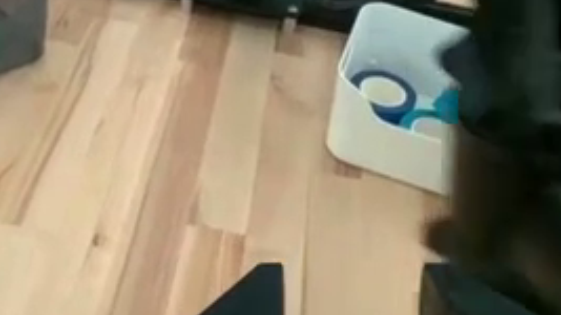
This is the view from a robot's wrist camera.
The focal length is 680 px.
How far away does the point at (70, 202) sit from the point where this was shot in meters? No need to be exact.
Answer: Roughly 0.49m.
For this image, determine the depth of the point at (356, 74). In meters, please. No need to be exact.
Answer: Roughly 0.62m.
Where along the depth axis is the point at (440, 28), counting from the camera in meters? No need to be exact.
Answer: Roughly 0.60m.
